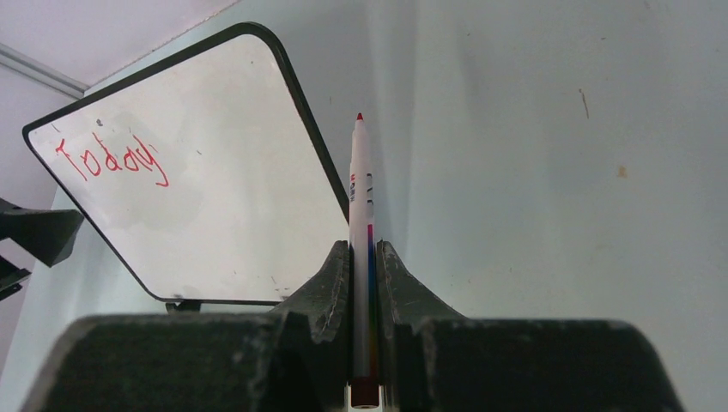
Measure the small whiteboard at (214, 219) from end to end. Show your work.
Real span ≈ 19.9 cm
Endpoints: (142, 70), (254, 301)
Span in the image = √((254 − 142)² + (301 − 70)²) = 257 px
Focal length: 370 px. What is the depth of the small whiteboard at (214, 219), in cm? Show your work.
Depth = focal length × real span / span in the image = 370 × 19.9 / 257 = 28.6 cm
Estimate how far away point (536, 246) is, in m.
0.26
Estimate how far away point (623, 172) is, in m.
0.24
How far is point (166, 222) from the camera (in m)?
0.30
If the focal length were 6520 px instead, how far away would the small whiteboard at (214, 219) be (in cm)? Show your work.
Depth = focal length × real span / span in the image = 6520 × 19.9 / 257 = 504.9 cm
